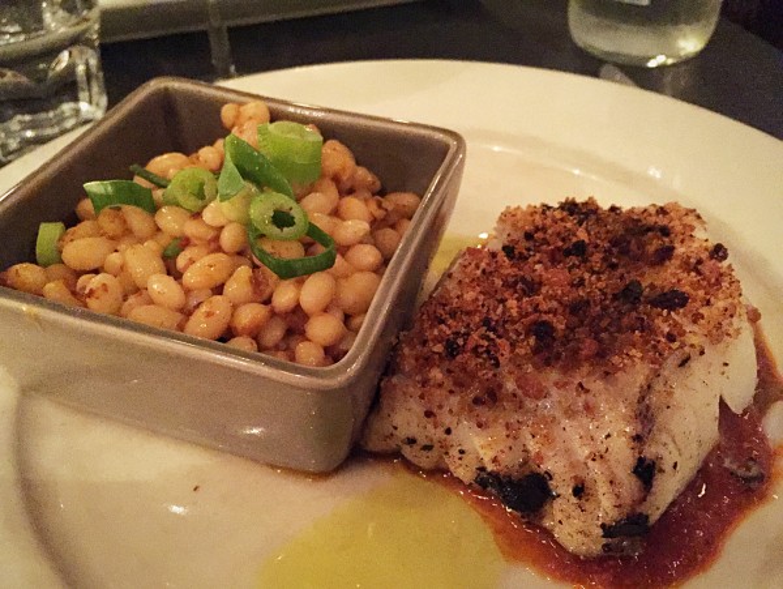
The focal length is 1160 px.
> Quick check: width of the sliced green onion seen at (298, 261) (mm)?
15
> Is the breadth of the crusted fish fillet seen at (573, 368) smaller than 40 mm? Return a boolean.
False
> What is the longest measurement of the sliced green onion seen at (298, 261) (mm)?
22
